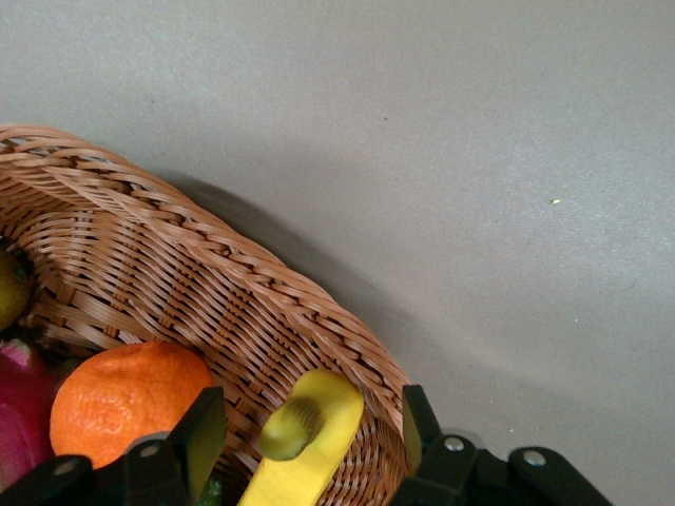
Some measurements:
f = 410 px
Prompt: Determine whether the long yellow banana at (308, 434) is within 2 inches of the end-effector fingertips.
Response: Yes.

